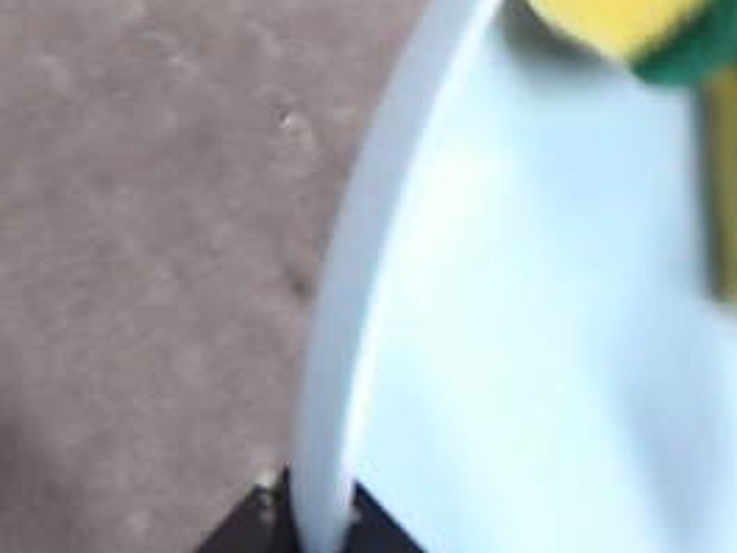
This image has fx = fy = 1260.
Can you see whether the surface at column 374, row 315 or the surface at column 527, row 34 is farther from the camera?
surface at column 527, row 34
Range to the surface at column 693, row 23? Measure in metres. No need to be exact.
0.17
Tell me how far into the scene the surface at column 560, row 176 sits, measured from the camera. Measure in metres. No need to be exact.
0.17
